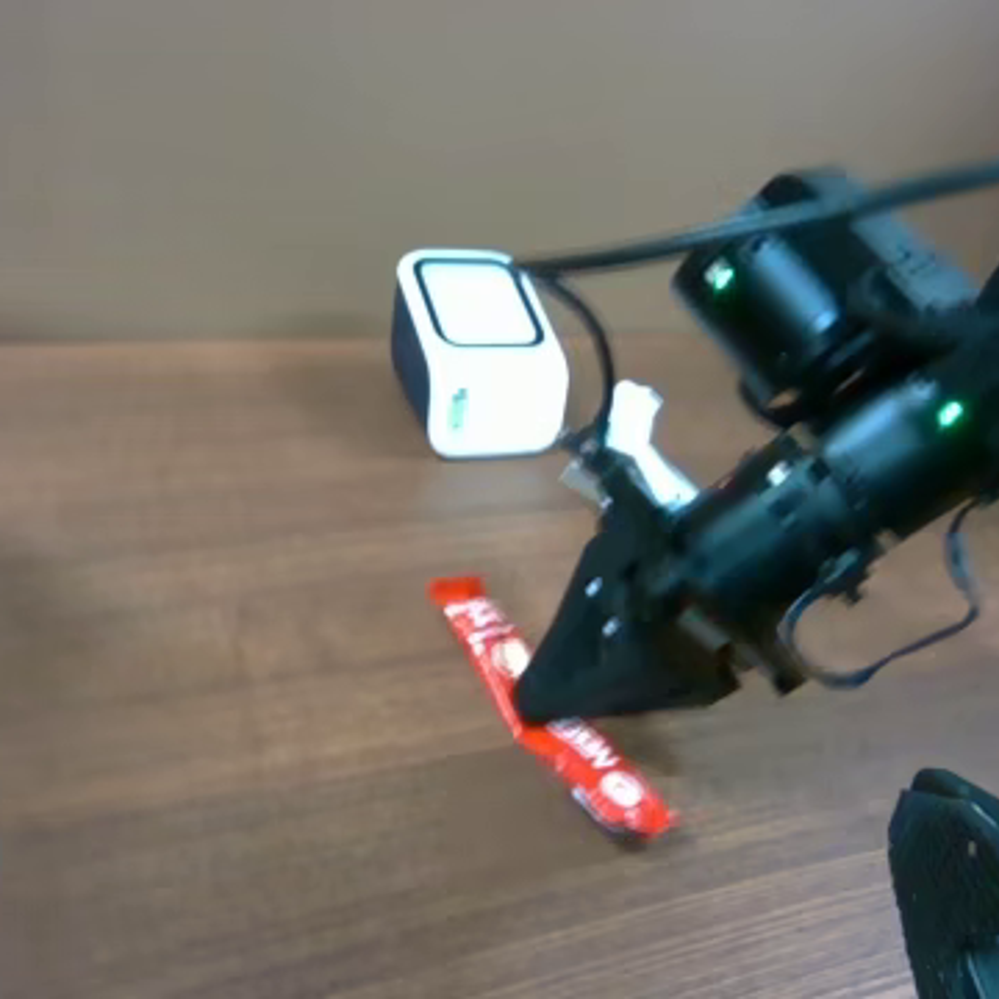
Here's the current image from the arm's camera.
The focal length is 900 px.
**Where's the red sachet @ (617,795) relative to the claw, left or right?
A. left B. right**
B.

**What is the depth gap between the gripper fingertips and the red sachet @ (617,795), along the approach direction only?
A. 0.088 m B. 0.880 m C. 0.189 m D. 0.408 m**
C.

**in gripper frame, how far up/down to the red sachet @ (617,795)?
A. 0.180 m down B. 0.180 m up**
A.

